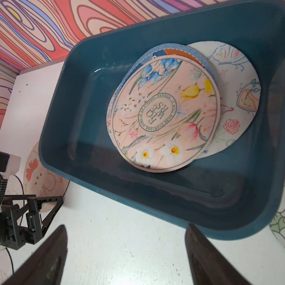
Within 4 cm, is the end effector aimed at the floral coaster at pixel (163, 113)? no
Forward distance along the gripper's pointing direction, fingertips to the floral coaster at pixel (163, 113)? 17.8 cm
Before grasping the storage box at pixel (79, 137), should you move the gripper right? no
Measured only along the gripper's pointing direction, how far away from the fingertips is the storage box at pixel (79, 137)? 25.7 cm
